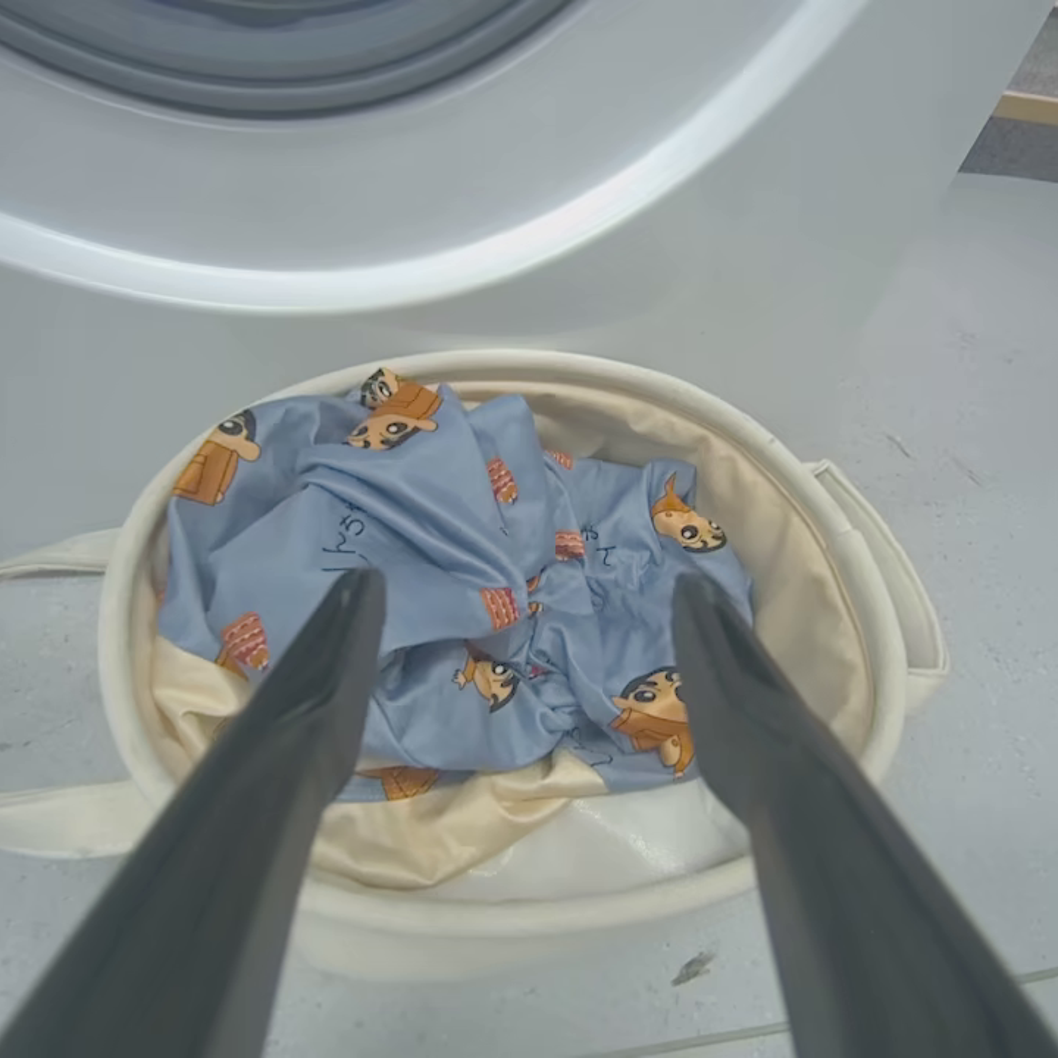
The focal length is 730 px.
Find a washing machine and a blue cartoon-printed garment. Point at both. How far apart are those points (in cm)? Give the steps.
Washing machine: pixel (16, 225), depth ~ 29.6 cm
Blue cartoon-printed garment: pixel (526, 541), depth ~ 32.9 cm
Gap in the image plane ~ 25.0 cm
Depth gap = 32.9 - 29.6 = 3.3 cm
Distance = sqrt(gap in the image plane**2 + depth gap**2) = sqrt(25.0**2 + 3.3**2) = 25.2 cm
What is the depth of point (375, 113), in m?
0.29
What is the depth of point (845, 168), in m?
0.31
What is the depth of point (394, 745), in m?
0.27
